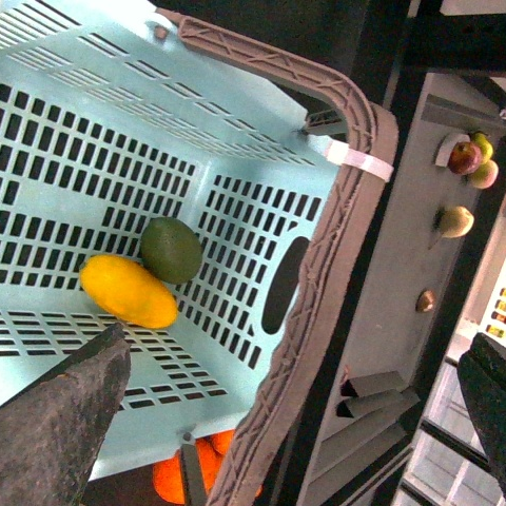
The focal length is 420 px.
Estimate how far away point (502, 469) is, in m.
0.087
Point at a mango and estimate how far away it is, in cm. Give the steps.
Position in the image: (130, 291)
Edge pixels: (85, 263), (173, 321)
Size in the image = sqrt((173 - 85)^2 + (321 - 263)^2) = 105 px
Real size: about 11.2 cm
Depth = focal length * real size / size in the image = 420 * 11.2 / 105 = 44.8 cm
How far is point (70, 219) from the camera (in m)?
0.410
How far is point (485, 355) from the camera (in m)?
0.094
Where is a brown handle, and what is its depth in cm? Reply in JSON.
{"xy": [316, 286], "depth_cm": 21.3}
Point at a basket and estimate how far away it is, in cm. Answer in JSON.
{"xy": [32, 127], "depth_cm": 36.1}
